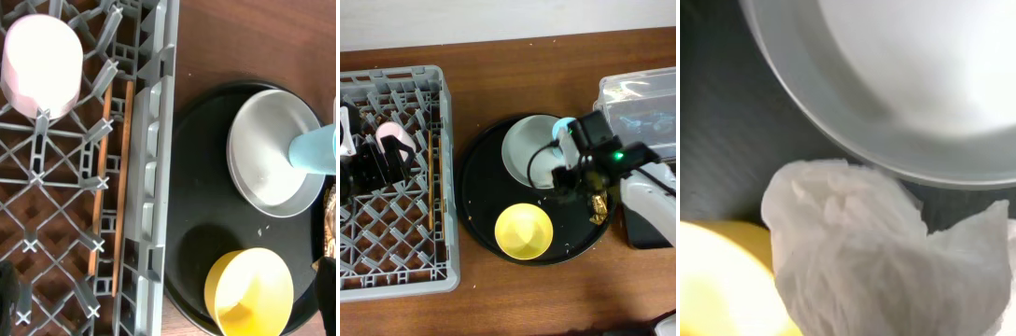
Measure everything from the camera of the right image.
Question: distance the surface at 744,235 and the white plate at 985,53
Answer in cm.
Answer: 13.0 cm or so.

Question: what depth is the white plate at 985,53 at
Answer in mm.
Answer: About 164 mm.

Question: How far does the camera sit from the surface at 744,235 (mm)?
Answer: Somewhere near 178 mm.

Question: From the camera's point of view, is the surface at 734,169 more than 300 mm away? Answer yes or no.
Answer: No

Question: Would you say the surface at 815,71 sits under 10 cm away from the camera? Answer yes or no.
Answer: No

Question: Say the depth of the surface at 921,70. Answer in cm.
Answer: It's about 17.4 cm away.

